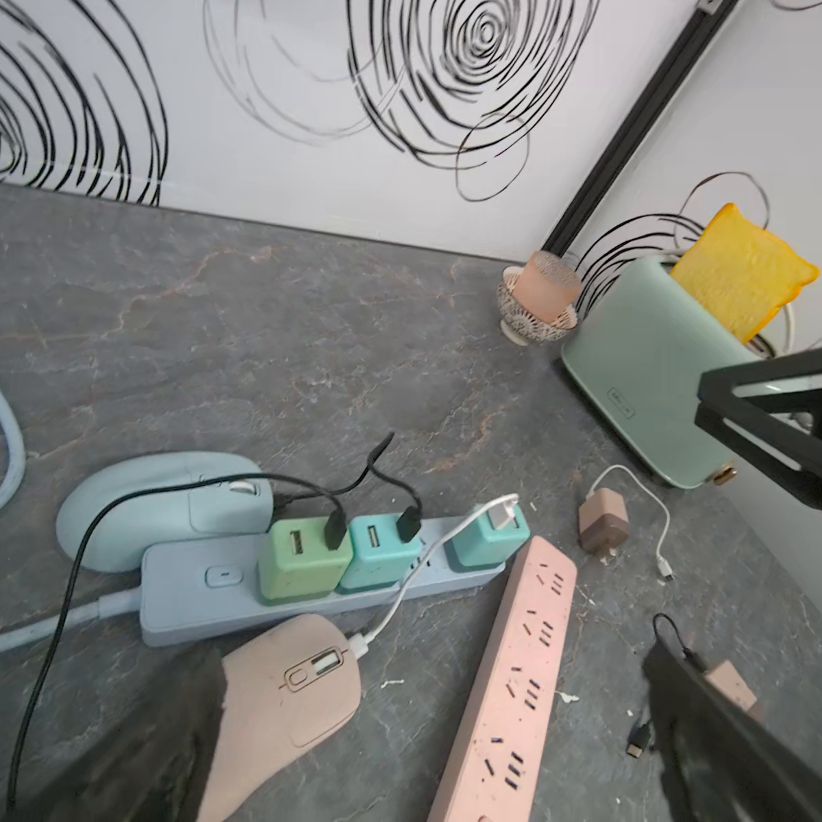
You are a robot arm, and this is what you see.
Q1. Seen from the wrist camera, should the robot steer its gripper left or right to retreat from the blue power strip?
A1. right

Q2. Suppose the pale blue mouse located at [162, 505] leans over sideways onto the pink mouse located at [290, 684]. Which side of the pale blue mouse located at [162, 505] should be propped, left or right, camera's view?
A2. right

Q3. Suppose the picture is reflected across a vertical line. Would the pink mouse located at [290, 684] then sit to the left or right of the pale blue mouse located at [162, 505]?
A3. left

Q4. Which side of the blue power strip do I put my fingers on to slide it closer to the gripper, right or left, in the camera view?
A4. left

